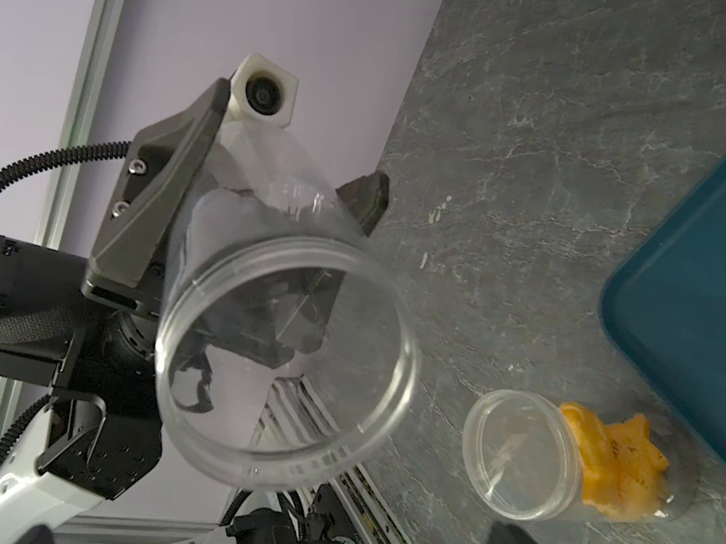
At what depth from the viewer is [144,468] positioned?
0.26 metres

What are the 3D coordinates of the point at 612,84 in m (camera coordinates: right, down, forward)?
(0.192, -0.140, 0.445)

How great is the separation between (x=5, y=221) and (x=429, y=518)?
1.799ft

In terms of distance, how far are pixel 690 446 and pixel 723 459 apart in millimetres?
23

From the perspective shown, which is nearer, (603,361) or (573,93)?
(603,361)

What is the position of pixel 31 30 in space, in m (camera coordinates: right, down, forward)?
(-0.354, -0.243, 0.477)

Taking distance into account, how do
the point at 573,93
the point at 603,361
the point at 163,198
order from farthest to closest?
the point at 573,93 > the point at 603,361 > the point at 163,198

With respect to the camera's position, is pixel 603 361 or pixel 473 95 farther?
pixel 473 95

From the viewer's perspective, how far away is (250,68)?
228 mm

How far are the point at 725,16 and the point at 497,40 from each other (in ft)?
0.69

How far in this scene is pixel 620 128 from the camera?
430mm

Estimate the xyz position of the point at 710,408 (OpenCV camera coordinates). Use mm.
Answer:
(202, 76, 343)

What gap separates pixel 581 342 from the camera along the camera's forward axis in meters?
0.42

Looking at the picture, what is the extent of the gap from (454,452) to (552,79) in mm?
328

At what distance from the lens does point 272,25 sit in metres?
0.60

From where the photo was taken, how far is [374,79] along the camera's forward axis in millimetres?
675

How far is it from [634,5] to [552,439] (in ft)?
1.11

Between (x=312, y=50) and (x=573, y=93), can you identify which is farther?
(x=312, y=50)

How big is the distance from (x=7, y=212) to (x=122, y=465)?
416mm

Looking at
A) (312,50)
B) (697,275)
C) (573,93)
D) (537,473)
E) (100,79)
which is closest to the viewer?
(537,473)

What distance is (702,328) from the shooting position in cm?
35.6

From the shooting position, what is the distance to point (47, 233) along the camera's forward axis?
529 millimetres

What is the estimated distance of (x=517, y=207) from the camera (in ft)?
1.61
